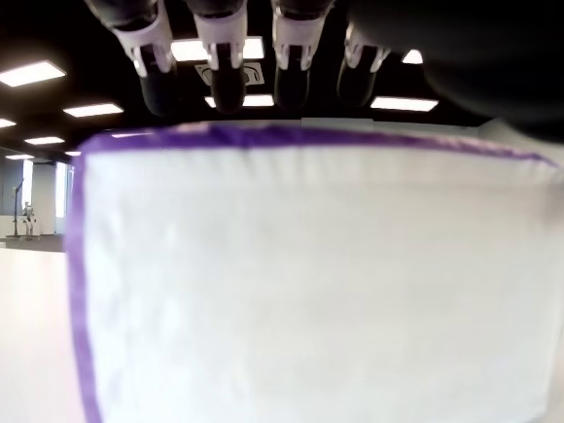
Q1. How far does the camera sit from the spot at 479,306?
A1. 0.066 metres

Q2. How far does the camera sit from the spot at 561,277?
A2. 0.072 metres

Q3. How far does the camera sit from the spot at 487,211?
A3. 0.066 metres

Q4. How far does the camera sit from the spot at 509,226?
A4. 0.067 metres

